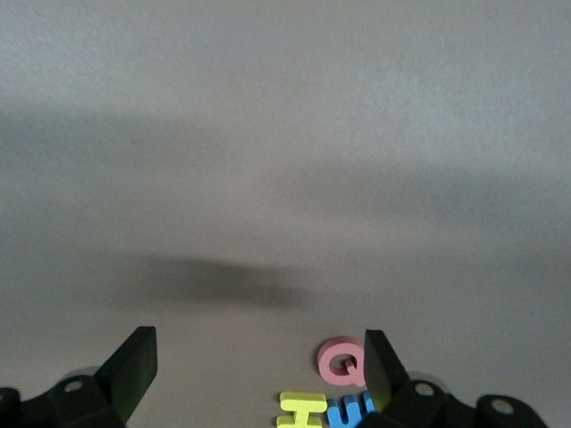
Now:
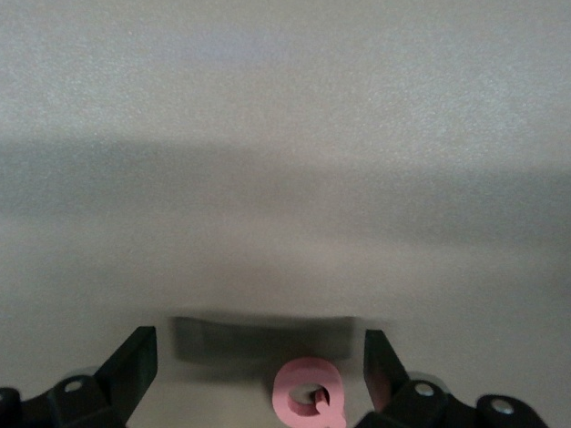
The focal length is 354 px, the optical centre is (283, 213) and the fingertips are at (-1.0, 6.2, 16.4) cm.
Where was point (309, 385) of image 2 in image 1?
[342, 356]
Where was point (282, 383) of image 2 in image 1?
[325, 354]
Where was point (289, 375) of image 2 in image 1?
[330, 349]
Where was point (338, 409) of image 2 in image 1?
[361, 371]
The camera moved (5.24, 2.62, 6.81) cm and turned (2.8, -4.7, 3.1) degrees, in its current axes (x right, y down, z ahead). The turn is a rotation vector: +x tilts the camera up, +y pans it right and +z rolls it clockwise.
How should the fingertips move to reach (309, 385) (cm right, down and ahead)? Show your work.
Same point in image 1: (342, 356)
Lens distortion: small
Without the rotation = (342, 356) rotated by (-2.8, 4.7, -3.1) degrees = (382, 375)
Disparity in x = 382 − 309 = 73 px
Pixels from centre = 382 − 283 = 99 px
Depth = (focal length × move right − pixels from centre × move ahead) ÷ disparity = (354 × 5.24 − 99 × 6.81) ÷ 73 = (1854.96 − 674.19) ÷ 73 = 1180.77 ÷ 73 = 16.2 cm
Right of the camera = (x − centre x) × depth ÷ focal length = (309 − 283) × 16.2 ÷ 354 = 1.2 cm
Down from the camera = (y − centre y) × depth ÷ focal length = (385 − 213) × 16.2 ÷ 354 = 7.9 cm
Offset = (right, down, depth) − fingertips = (1.2, 7.9, 16.2) − (-1.0, 6.2, 16.4) = (2.2, 1.7, -0.2) cm
If I closed now, would that point be between the fingertips? maybe
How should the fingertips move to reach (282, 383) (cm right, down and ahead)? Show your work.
Same point in image 1: (325, 354)
Lens distortion: small
Without the rotation = (325, 354) rotated by (-2.8, 4.7, -3.1) degrees = (364, 373)
Disparity in x = 364 − 282 = 82 px
Pixels from centre = 364 − 283 = 81 px
Depth = (focal length × move right − pixels from centre × move ahead) ÷ disparity = (354 × 5.24 − 81 × 6.81) ÷ 82 = (1854.96 − 551.61) ÷ 82 = 1303.35 ÷ 82 = 15.9 cm
Right of the camera = (x − centre x) × depth ÷ focal length = (282 − 283) × 15.9 ÷ 354 = 0.0 cm
Down from the camera = (y − centre y) × depth ÷ focal length = (383 − 213) × 15.9 ÷ 354 = 7.6 cm
Offset = (right, down, depth) − fingertips = (0.0, 7.6, 15.9) − (-1.0, 6.2, 16.4) = (1.0, 1.4, -0.5) cm
If I closed now, would that point be between the fingertips? maybe
